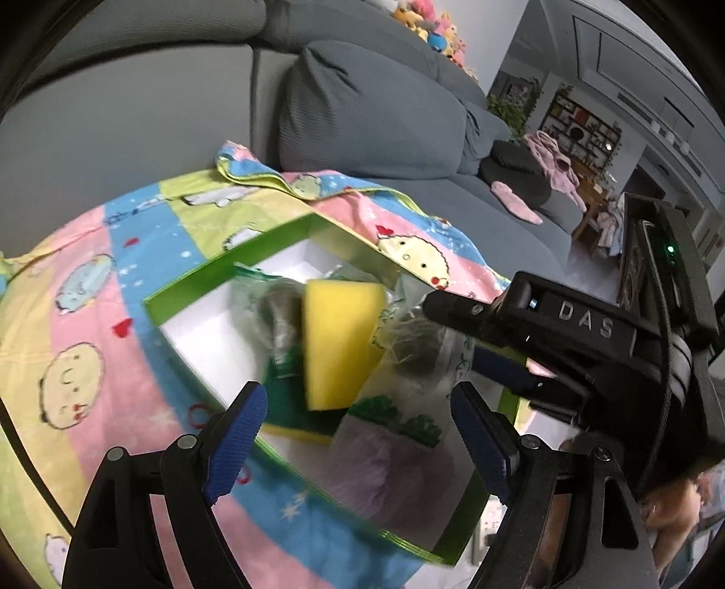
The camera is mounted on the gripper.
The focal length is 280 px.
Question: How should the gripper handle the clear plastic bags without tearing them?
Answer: Pinch a loose fold of the plastic gently and lift it slowly.

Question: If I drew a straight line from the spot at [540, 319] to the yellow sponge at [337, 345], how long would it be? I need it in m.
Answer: 0.130

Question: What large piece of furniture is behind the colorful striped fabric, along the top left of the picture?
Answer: A grey sofa

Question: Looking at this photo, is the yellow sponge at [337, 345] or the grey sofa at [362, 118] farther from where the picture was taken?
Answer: grey sofa

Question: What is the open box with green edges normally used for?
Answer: It is used to hold and carry smaller items together.

